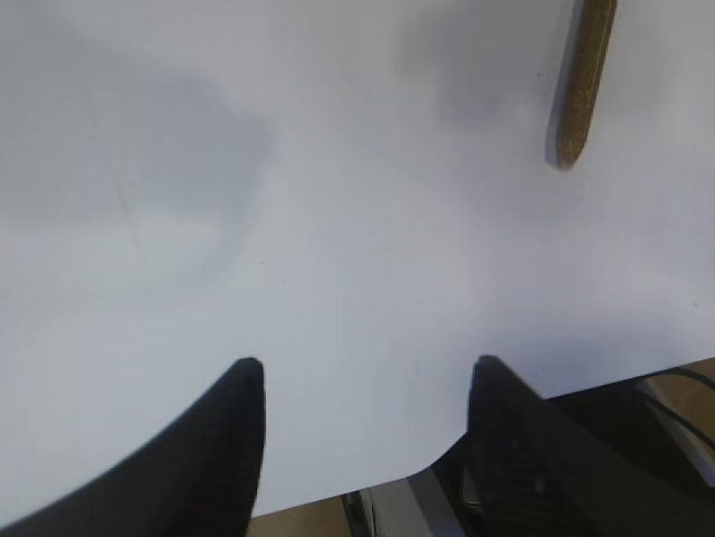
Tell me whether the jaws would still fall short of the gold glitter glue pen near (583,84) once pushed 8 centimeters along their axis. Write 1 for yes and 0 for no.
1
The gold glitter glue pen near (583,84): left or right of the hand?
right
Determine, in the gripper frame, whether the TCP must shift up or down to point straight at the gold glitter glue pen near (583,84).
up
